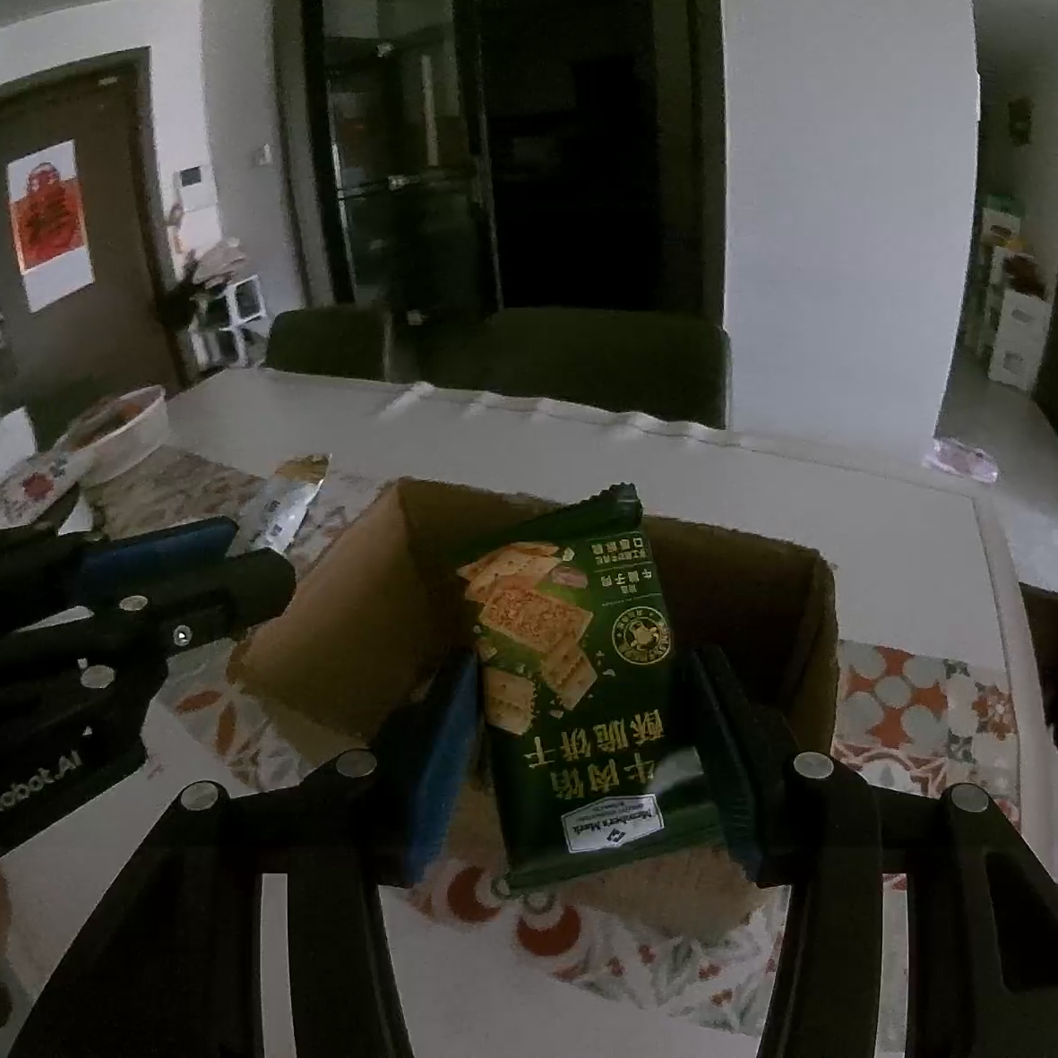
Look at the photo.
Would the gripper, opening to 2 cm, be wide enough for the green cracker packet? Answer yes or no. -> No.
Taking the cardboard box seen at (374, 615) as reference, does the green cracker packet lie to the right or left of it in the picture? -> Right.
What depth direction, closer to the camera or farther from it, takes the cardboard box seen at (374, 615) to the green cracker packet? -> Closer.
